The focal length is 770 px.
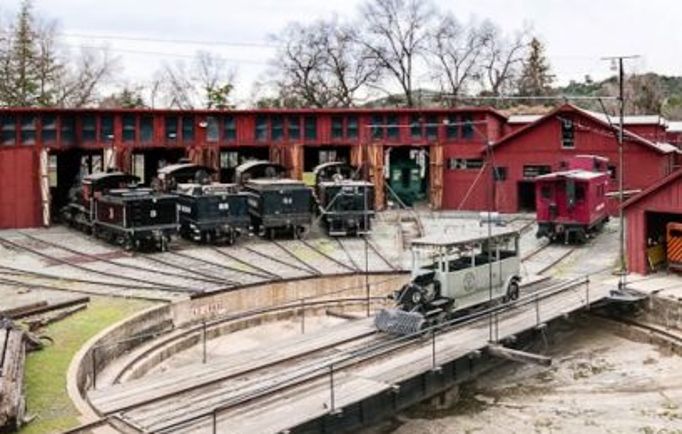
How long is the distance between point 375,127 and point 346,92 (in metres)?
31.5

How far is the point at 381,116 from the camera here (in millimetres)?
45012

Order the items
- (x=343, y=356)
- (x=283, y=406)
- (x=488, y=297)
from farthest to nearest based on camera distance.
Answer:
(x=488, y=297), (x=343, y=356), (x=283, y=406)

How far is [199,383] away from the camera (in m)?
17.1

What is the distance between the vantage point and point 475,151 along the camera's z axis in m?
44.1

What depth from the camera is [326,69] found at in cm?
7605

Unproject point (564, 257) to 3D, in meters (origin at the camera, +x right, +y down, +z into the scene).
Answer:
(8.92, 1.64, 30.50)

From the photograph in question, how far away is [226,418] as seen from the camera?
49.1ft

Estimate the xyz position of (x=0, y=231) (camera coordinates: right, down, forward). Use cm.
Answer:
(-1578, 70, 3678)

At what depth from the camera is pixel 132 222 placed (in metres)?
31.4

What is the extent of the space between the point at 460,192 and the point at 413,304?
2448 centimetres

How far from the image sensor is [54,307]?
2181 centimetres

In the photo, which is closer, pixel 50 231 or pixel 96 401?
pixel 96 401

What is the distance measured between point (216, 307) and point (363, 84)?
54.0 metres

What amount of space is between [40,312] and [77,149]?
20.3 metres

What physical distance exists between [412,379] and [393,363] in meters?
1.05

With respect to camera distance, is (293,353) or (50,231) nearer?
(293,353)

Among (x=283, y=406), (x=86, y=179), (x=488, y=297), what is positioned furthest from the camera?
(x=86, y=179)

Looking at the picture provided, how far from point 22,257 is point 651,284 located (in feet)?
76.5

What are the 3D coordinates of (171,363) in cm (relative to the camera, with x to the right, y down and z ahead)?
(-468, 406, 2144)

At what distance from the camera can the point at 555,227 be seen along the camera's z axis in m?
32.9

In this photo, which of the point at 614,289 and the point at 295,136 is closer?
the point at 614,289

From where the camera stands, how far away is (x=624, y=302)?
23124 millimetres
